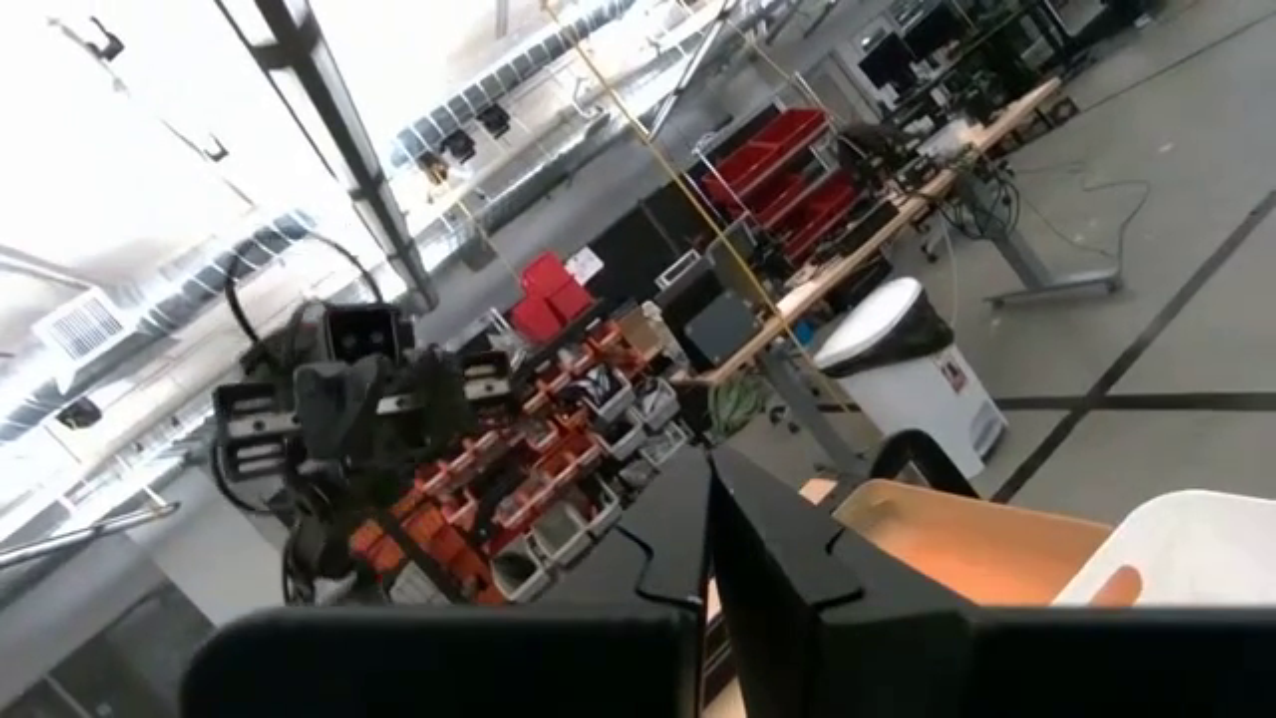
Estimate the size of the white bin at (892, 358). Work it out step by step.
Real size: about 63.2 cm
Edges: (855, 310), (989, 449)
Size in the image = sqrt((989 - 855)^2 + (449 - 310)^2) = 193 px
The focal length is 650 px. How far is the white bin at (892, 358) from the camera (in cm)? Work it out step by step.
Distance from the camera = focal length * real size / size in the image = 650 * 63.2 / 193 = 212.8 cm
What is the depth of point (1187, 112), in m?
3.335
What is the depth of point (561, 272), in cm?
226.2
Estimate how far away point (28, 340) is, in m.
3.251
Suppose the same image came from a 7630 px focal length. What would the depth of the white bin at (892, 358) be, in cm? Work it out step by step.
Distance from the camera = focal length * real size / size in the image = 7630 * 63.2 / 193 = 2498.5 cm
